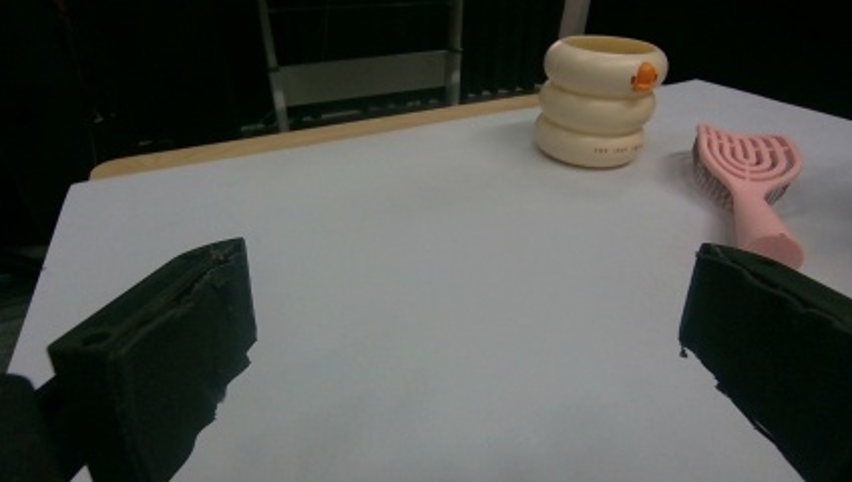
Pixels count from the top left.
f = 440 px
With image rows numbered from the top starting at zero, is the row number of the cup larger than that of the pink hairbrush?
No
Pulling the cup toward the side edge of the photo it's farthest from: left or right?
Left
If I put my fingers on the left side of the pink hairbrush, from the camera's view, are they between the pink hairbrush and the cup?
Yes
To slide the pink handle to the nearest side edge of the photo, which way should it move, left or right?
Right
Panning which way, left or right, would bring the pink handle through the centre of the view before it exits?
Right
